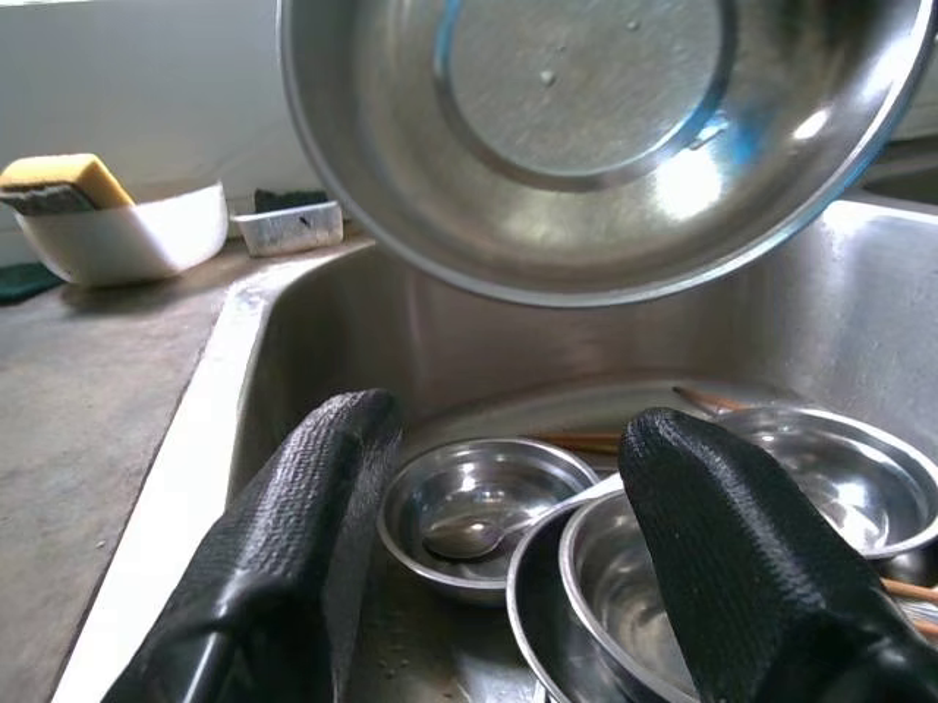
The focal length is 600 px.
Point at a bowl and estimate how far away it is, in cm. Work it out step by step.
Location: (151, 240)
Edge pixels: (121, 208), (132, 281)
Span in pixels = √((132 − 121)² + (281 − 208)²) = 74 px
Actual span ≈ 5.0 cm
Distance from the camera = focal length × actual span / span in pixels = 600 × 5.0 / 74 = 40.5 cm
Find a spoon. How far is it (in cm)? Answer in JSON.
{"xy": [466, 538], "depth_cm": 40.0}
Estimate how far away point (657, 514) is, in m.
0.09
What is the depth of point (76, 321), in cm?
36.1
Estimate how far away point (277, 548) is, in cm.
6.1
